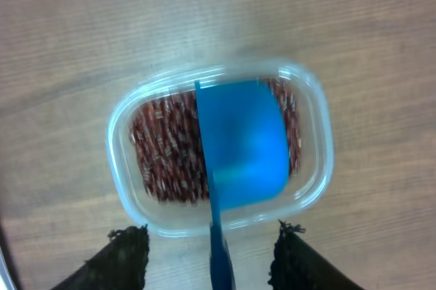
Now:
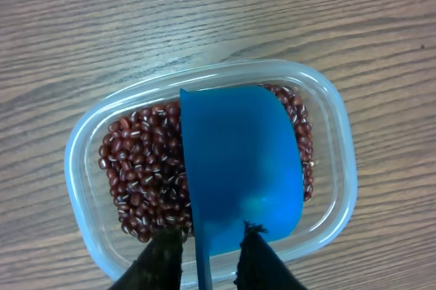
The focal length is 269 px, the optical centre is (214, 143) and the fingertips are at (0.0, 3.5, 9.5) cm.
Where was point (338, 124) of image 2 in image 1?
[320, 114]
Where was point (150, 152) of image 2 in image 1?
[170, 131]
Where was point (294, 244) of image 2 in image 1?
[282, 205]
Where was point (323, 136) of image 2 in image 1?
[308, 123]
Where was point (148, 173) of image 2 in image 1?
[168, 148]
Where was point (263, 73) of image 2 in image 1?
[260, 70]
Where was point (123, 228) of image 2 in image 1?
[147, 191]
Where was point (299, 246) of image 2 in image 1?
[286, 207]
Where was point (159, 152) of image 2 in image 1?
[177, 131]
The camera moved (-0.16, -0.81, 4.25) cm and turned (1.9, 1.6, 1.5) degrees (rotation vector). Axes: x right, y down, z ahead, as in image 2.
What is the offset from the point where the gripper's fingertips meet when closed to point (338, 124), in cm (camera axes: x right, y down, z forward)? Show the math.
Same point in image 1: (320, 114)
Lens distortion: small
Without the rotation = (320, 114) rotated by (-1.9, -1.6, -1.5) degrees = (310, 121)
Shift in x = 310 - 338 = -28 px
Pixels from centre = 310 - 214 = 96 px
Depth = (focal length * move right - pixels from centre * move ahead) / shift = (269 * (-0.16) - 96 * 4.25) / (-28) = (-43.04 - 408) / (-28) = -451.04 / (-28) = 16.1 cm
Right of the camera = (x - centre x) * depth / focal length = (338 - 214) * 16.1 / 269 = 7.4 cm
Down from the camera = (y - centre y) * depth / focal length = (124 - 143) * 16.1 / 269 = -1.1 cm
From the fingertips = (right, down, depth) - fingertips = (7.4, -1.1, 16.1) - (0.0, 3.5, 9.5) = (7.4, -4.6, 6.6) cm
If I closed now, would that point be between the fingertips? no
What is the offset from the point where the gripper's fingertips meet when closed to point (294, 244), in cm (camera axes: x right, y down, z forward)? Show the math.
Same point in image 1: (282, 205)
Lens distortion: small
Without the rotation = (282, 205) rotated by (-1.9, -1.6, -1.5) degrees = (276, 212)
Shift in y = 212 - 244 = -32 px
Pixels from centre = 212 - 143 = 69 px
Depth = (focal length * move down - pixels from centre * move ahead) / shift = (269 * (-0.81) - 69 * 4.25) / (-32) = (-217.89 - 293.25) / (-32) = -511.14 / (-32) = 16.0 cm
Right of the camera = (x - centre x) * depth / focal length = (294 - 214) * 16.0 / 269 = 4.8 cm
Down from the camera = (y - centre y) * depth / focal length = (244 - 143) * 16.0 / 269 = 6.0 cm
From the fingertips = (right, down, depth) - fingertips = (4.8, 6.0, 16.0) - (0.0, 3.5, 9.5) = (4.8, 2.5, 6.5) cm
If I closed now, would that point be between the fingertips? no
